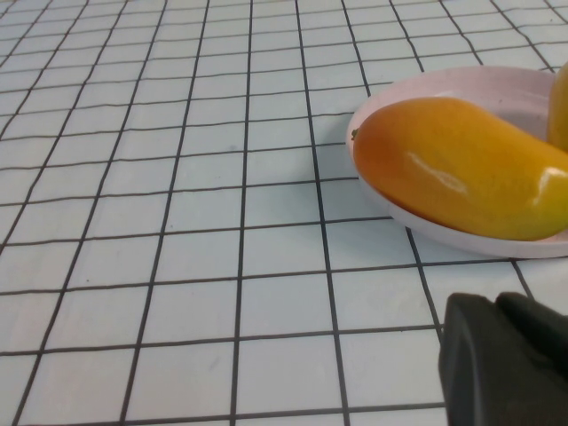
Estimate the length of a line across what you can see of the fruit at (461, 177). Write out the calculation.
Actual size ≈ 6.4 cm
Opposite edges: (439, 223), (493, 115)
Size in the image = sqrt((493 - 439)^2 + (223 - 115)^2) = 121 px
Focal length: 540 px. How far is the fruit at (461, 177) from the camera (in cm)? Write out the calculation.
Distance from the camera = focal length * actual size / size in the image = 540 * 6.4 / 121 = 28.6 cm
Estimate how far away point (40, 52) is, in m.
0.52
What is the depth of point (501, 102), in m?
0.38
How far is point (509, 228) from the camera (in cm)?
26.3
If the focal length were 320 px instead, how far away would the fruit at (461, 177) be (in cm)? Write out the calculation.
Distance from the camera = focal length * actual size / size in the image = 320 * 6.4 / 121 = 16.9 cm
